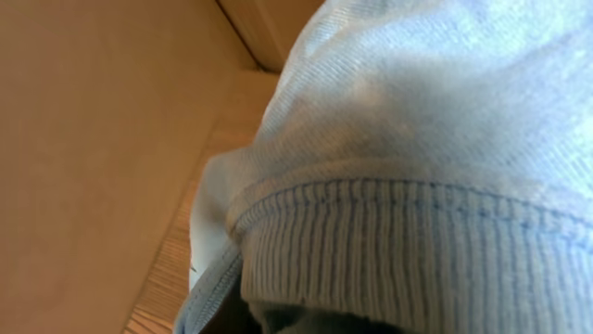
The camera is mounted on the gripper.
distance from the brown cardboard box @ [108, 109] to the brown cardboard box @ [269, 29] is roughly 206 mm
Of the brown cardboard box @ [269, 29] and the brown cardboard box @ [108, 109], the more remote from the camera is the brown cardboard box @ [269, 29].
